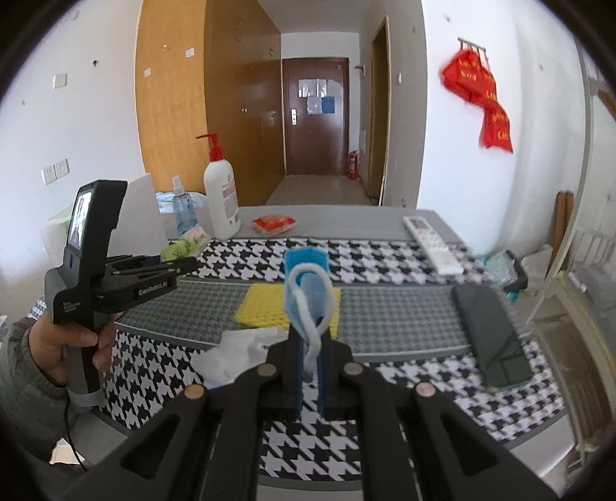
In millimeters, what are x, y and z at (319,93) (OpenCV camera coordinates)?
(176, -2612, 2961)

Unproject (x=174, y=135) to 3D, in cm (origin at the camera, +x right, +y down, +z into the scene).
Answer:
(-87.4, -83.5, 120.2)

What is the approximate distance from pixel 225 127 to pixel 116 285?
66.66 inches

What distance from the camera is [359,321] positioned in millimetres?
259

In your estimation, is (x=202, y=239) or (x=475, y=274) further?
(x=475, y=274)

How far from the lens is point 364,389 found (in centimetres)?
6.5

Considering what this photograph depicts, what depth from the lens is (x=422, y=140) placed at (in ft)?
3.514

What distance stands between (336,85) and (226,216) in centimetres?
365.1

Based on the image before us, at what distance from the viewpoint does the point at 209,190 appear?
1.214 ft

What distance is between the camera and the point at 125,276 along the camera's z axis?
157 millimetres

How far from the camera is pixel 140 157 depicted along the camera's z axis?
1256 millimetres

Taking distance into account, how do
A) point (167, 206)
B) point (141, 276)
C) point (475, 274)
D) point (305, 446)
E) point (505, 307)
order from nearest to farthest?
point (305, 446), point (141, 276), point (505, 307), point (475, 274), point (167, 206)

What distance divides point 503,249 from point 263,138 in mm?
2588

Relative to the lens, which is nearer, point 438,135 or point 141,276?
point 141,276

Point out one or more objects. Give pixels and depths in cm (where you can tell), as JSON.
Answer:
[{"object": "desk", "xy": [385, 308], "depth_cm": 27.3}, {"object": "blue face mask", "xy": [306, 293]}, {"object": "remote", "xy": [431, 245], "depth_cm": 35.7}, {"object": "dark phone", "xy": [493, 339], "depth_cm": 19.9}]

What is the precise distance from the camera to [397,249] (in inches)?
15.13

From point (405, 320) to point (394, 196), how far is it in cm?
167.1

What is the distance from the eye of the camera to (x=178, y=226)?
44.6cm
